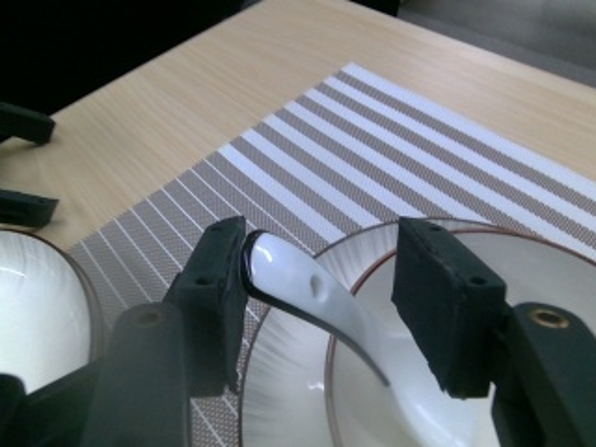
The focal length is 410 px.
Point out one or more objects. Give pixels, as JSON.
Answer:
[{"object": "bowl", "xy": [583, 308]}, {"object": "spoon", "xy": [302, 291]}]

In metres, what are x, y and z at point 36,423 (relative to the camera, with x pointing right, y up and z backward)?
(-0.038, -0.029, -0.057)

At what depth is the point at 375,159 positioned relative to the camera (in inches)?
11.26

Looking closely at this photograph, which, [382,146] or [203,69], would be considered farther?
[203,69]

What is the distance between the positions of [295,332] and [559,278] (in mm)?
112

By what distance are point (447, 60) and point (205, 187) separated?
0.23 metres

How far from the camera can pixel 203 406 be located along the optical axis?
196 mm

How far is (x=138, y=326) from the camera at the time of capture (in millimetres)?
65

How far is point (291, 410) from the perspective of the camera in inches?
7.04

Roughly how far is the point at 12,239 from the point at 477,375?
0.793ft

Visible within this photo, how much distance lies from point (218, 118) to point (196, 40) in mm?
135

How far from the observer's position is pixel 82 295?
0.19m

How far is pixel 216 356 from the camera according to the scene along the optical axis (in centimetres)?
7.6

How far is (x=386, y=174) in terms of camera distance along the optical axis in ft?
0.91

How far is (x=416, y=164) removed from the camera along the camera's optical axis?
0.28m

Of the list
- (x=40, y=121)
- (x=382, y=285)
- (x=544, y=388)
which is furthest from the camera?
(x=40, y=121)

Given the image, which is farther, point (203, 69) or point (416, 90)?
point (203, 69)

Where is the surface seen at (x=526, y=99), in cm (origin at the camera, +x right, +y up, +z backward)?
(17.4, 9.5, -31.2)
